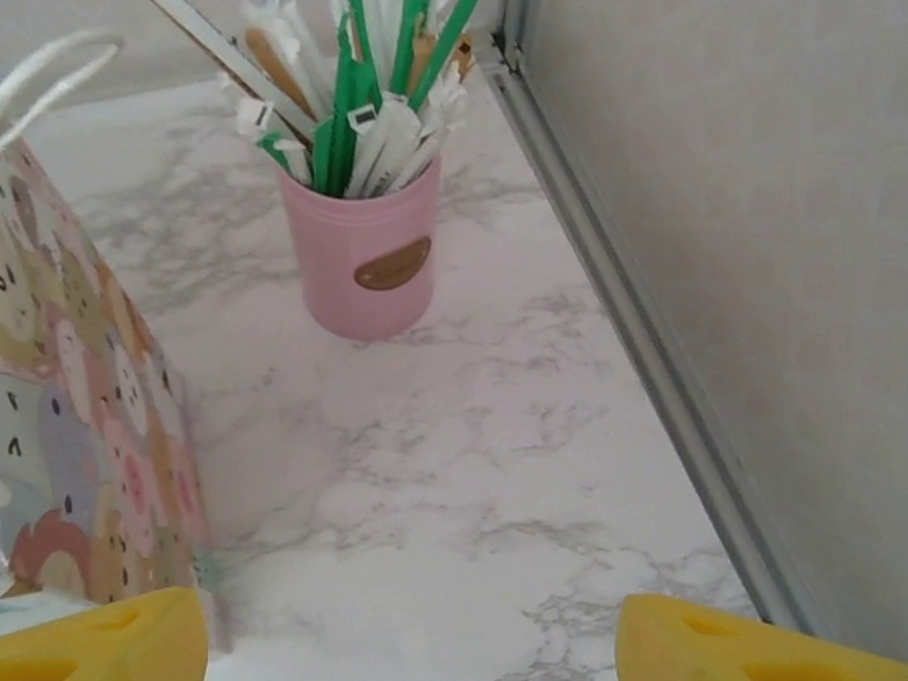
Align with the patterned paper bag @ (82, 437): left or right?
left

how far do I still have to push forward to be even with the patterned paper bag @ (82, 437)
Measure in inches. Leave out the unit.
5.4

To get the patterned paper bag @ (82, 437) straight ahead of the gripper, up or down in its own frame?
down

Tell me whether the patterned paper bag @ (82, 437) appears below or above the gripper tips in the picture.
above

